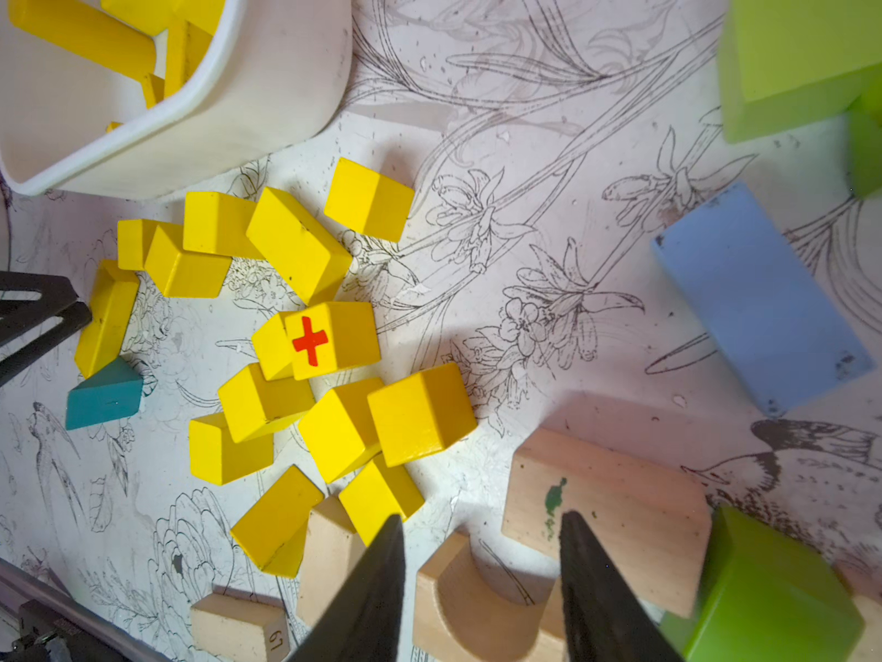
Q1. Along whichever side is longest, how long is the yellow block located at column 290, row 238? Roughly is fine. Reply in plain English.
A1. I'd guess 6 cm.

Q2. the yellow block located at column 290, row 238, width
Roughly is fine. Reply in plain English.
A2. Approximately 3 cm.

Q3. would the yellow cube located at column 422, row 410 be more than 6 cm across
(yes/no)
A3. no

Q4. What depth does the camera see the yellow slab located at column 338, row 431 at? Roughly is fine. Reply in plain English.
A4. I'd estimate 16 cm.

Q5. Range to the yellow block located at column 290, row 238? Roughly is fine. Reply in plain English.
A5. Depth: 19 cm.

